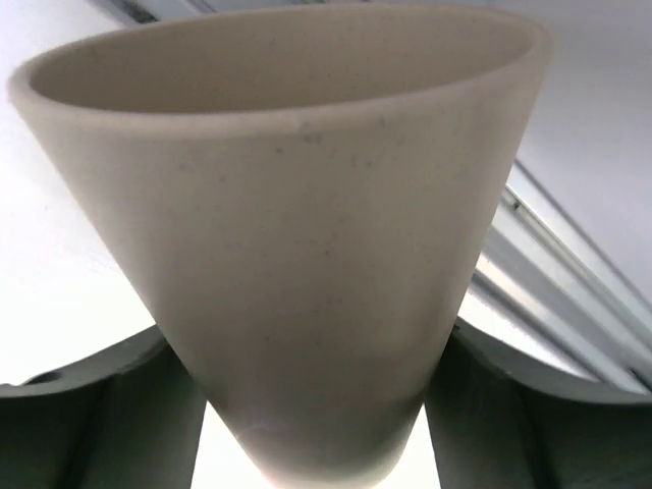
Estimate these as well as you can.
whats closer to the camera pixel (275, 259) or pixel (489, 428)
pixel (275, 259)

Pixel (489, 428) from pixel (42, 243), distance in millimetres?
143 millimetres

Estimate the extra distance from the camera to pixel (129, 387) compared with pixel (255, 127). I need it in millimetres.
35 millimetres

Range to pixel (42, 243) in millimetres?
132 millimetres

